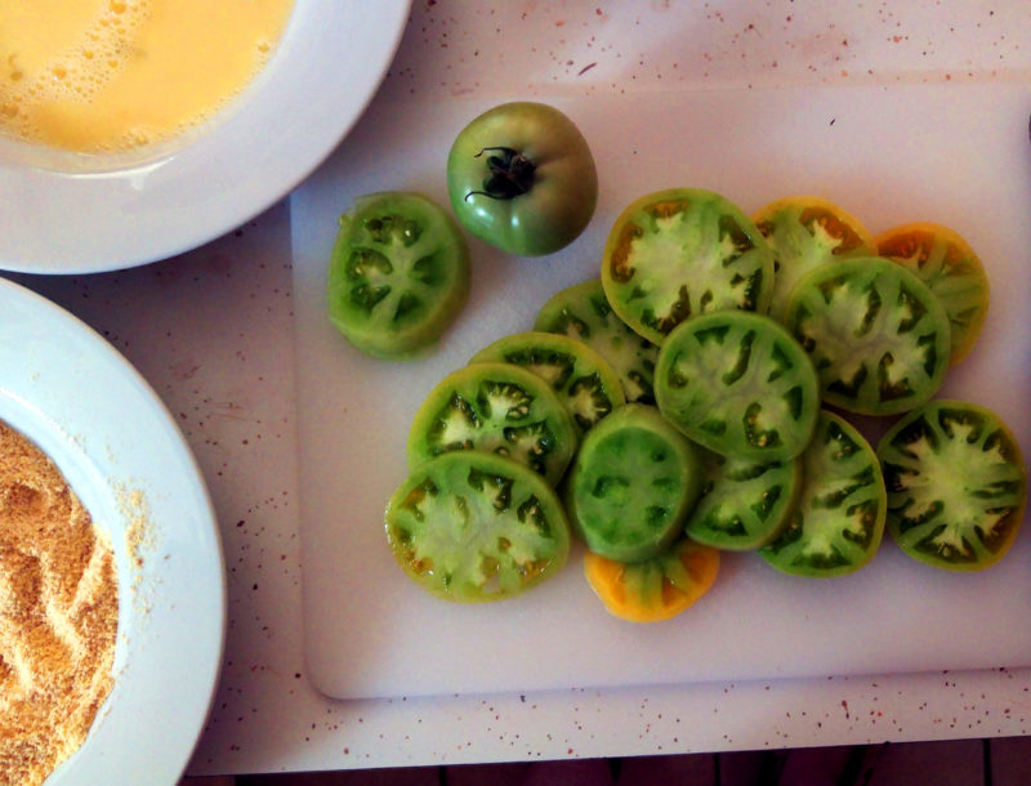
The span of the sliced green tomato at pixel (477, 527) from edge to edge is 0.07 metres.
A gripper closing on the whole green tomato at pixel (522, 178) needs an opening of about 0.06 metres.
The physical width of the tomato stem comes out to 0.02 metres.
